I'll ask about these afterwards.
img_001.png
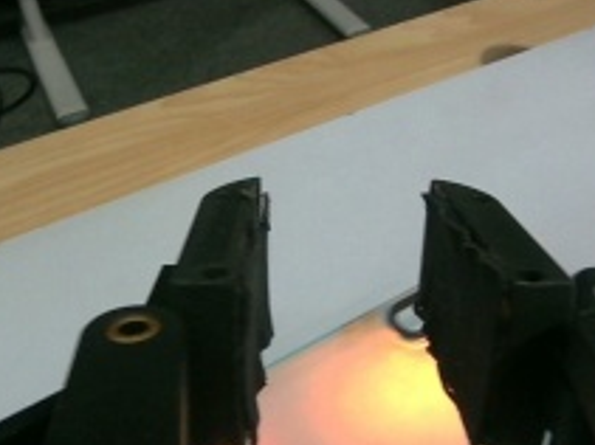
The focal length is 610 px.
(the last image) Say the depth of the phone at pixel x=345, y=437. roughly 21.9 centimeters
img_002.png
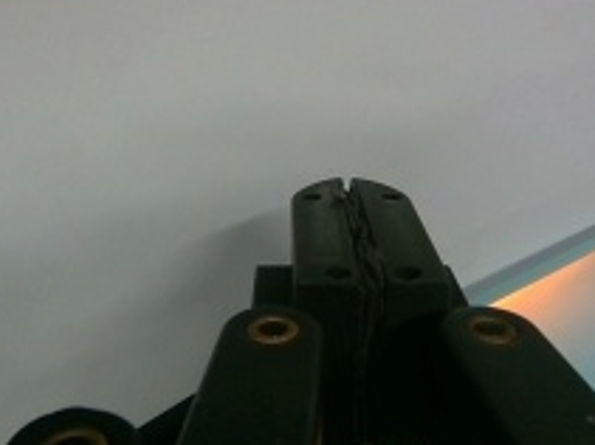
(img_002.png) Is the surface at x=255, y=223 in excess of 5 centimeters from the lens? yep
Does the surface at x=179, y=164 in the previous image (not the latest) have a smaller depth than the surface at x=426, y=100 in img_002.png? nope
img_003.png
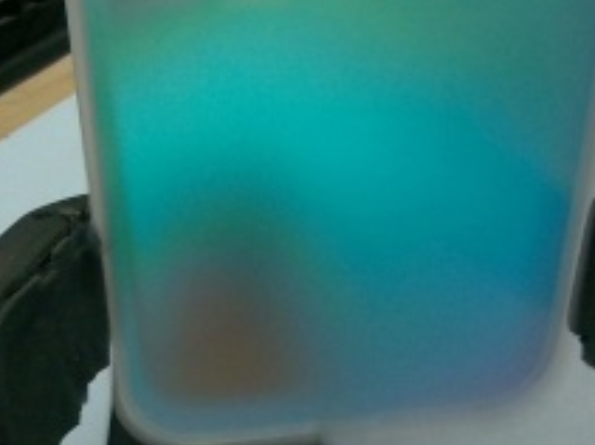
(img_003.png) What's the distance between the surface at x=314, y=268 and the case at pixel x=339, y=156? roughly 1.8 centimeters
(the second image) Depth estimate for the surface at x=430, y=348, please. roughly 7.7 centimeters
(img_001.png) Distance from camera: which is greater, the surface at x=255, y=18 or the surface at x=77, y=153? the surface at x=255, y=18
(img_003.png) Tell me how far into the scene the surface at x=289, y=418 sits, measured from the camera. roughly 10.4 centimeters
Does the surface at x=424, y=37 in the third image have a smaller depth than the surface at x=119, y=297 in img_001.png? yep
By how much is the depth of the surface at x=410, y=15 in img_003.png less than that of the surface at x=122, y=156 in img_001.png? 27.2 centimeters
